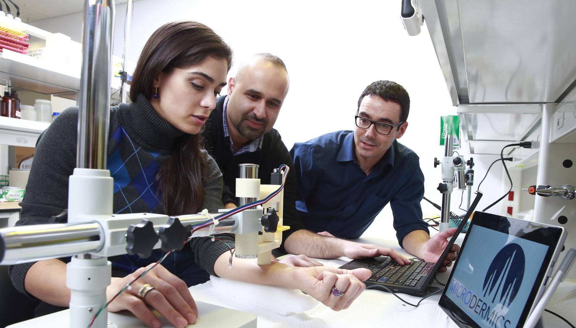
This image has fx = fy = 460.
the laptop keyboard range from camera - 107 cm
sensor-to-white stand base distance - 67 cm
distance from camera to the laptop near (410,272) - 107 cm
